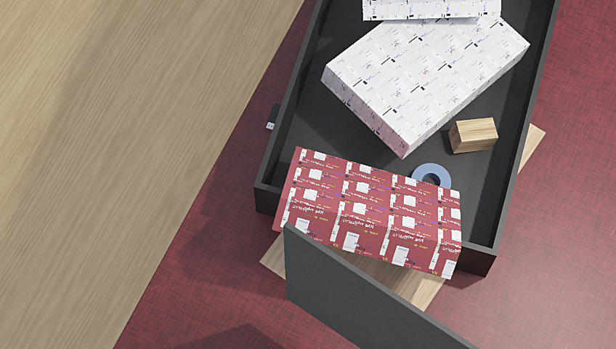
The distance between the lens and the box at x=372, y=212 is 175 centimeters.
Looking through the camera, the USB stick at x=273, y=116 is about 199 centimeters away.
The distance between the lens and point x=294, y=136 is 198 centimeters.
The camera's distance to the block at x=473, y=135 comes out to 192 centimeters.
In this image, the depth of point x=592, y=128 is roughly 199 centimeters.
